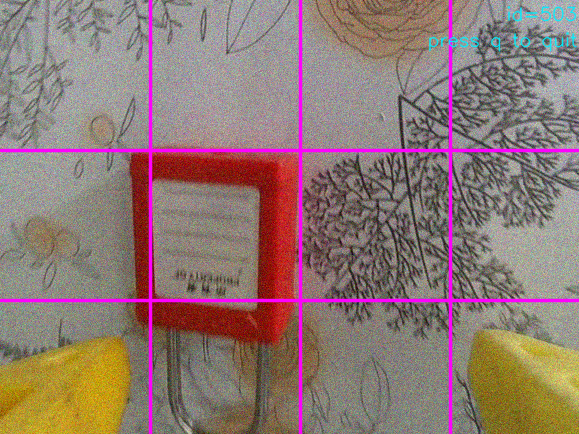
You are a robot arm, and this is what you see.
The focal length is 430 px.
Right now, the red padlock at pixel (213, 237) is 3.3 cm from the gripper tips.
